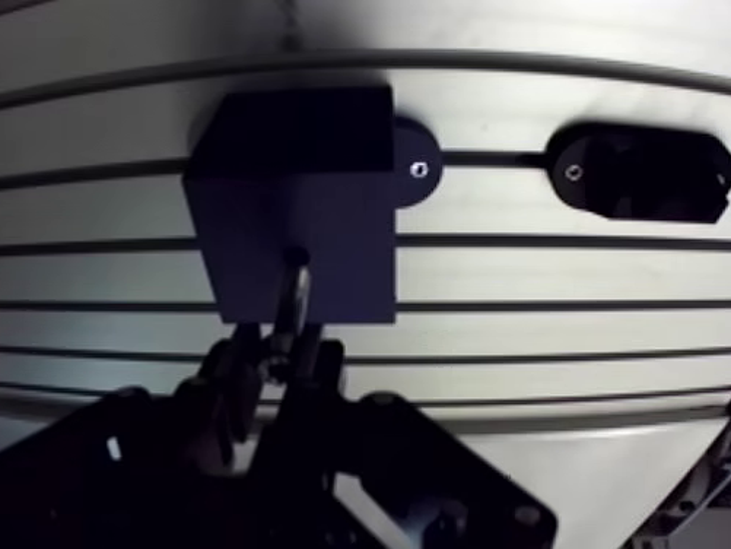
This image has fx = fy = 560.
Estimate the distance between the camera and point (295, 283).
Measured from the camera, point (295, 283) is 19.6 centimeters away.
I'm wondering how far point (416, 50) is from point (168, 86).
The distance separating point (168, 86) and point (416, 50) is roughly 11.2 centimeters.
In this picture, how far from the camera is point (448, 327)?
Point (448, 327) is at a depth of 33.7 centimeters.
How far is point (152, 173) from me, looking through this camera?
The distance between the camera and point (152, 173) comes out to 26.9 centimeters.
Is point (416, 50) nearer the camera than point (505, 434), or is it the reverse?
Between point (416, 50) and point (505, 434), the lens is nearest to point (416, 50).
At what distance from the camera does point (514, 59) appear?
The z-distance from the camera to point (514, 59) is 22.8 centimeters.
